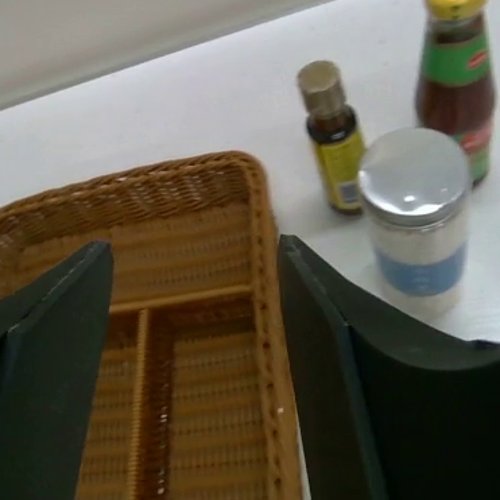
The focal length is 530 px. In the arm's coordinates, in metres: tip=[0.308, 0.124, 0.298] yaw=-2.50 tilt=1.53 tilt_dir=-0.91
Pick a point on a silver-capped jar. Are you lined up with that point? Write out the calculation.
Silver-capped jar: pixel (418, 210)
Where the gripper would land if lowered straight down: (357, 442)
Offset right in the image ≈ 0.069 m
Offset up in the image ≈ 0.077 m
Image right, in the arm's axes = (cos(yaw), sin(yaw)) = (cos(-2.50), sin(-2.50)) = (-0.801, -0.598)
Image up, in the arm's axes = (-sin(yaw), cos(yaw)) = (0.598, -0.801)
Move = offset right × image right + offset up × image up = 0.069 × (-0.801, -0.598) + 0.077 × (0.598, -0.801) = (-0.009, -0.103) m
Target = tip + move = (0.308, 0.124) + (-0.009, -0.103) = (0.299, 0.021) m
Length of the move = √((-0.009)² + (-0.103)²) = 0.103 m
Lined up (within 0.02 m)? 0.103 ≥ 0.02, so no
